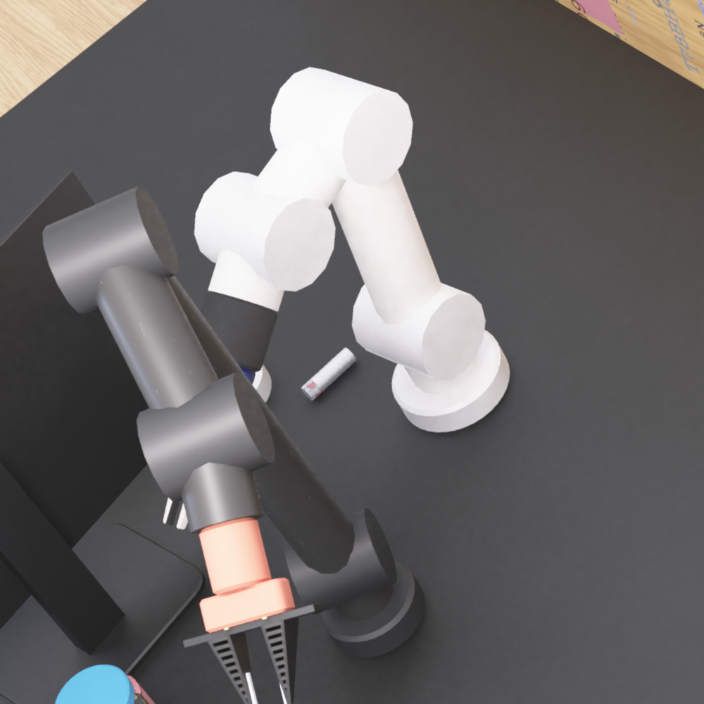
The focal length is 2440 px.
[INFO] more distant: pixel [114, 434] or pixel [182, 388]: Pixel [114, 434]
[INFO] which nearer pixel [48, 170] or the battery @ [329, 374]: The battery @ [329, 374]
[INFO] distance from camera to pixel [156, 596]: 2.50 meters
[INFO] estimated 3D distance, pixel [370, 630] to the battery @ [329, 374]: 0.37 meters
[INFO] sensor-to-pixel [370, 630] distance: 2.33 meters
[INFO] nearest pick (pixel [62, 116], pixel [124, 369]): Pixel [124, 369]
